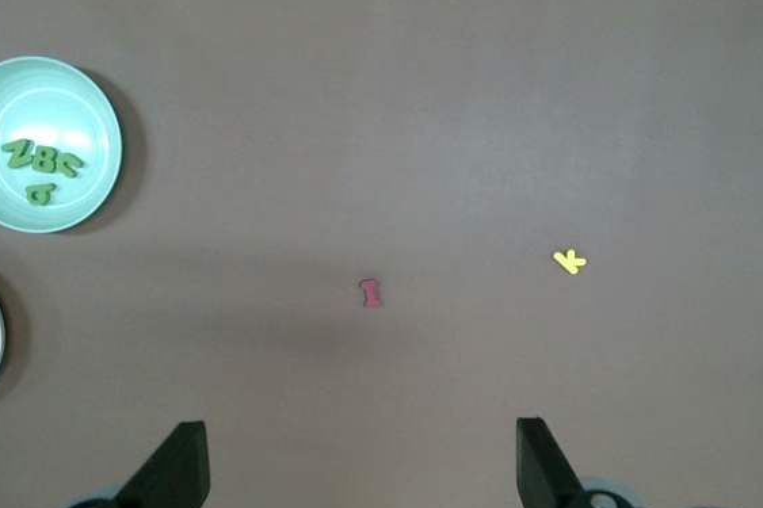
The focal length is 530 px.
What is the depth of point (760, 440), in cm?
61.6
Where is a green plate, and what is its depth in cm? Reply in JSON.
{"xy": [41, 137], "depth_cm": 60.9}
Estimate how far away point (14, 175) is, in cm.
61.1
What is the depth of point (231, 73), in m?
0.605
